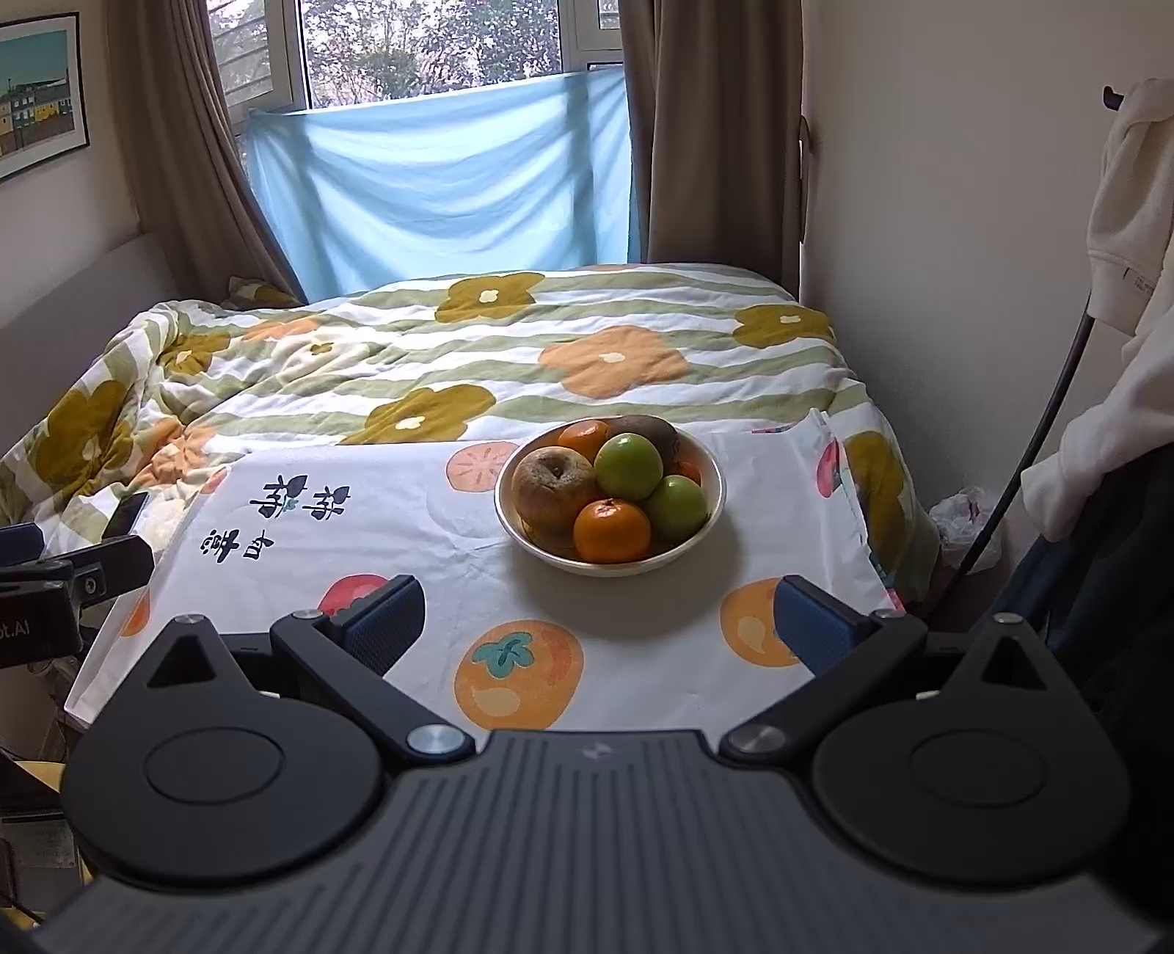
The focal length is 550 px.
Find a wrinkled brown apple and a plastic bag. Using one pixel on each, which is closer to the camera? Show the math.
Wrinkled brown apple: at (552, 478), depth ≈ 43.9 cm
Plastic bag: at (960, 518), depth ≈ 79.5 cm
Depths: 43.9 < 79.5
Closer to the camera: wrinkled brown apple
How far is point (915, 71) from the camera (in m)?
0.749
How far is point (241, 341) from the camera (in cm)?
124.7
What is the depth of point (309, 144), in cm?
144.2
